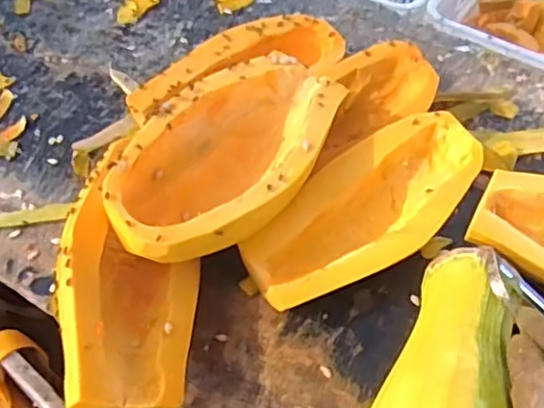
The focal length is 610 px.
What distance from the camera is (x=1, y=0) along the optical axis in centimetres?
90.5

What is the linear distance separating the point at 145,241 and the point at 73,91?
0.35m

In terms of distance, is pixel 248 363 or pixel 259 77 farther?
pixel 259 77

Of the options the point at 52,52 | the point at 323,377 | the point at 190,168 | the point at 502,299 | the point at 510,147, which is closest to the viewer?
the point at 502,299

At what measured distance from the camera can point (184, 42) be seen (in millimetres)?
828

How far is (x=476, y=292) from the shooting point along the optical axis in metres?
0.49

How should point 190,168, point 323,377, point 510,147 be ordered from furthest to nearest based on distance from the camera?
point 510,147 → point 190,168 → point 323,377

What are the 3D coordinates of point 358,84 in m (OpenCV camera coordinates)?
(0.097, -0.134, 0.682)

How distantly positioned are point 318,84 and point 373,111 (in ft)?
0.30

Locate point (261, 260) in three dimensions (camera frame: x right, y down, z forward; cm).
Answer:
(-1.0, 5.2, 57.2)

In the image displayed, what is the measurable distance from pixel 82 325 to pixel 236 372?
5.89 inches

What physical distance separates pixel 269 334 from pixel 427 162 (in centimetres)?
24.2

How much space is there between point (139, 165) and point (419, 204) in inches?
10.50

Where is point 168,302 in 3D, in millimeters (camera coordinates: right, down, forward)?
(-89, 86, 536)

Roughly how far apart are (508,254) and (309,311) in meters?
0.19

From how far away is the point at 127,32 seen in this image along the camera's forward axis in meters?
0.84

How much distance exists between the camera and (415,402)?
0.42m

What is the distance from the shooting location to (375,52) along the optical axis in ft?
2.25

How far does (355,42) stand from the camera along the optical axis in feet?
2.70

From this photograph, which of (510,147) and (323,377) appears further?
(510,147)

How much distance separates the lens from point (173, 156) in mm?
581

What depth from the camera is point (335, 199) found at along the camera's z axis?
23.61 inches

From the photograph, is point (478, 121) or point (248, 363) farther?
point (478, 121)
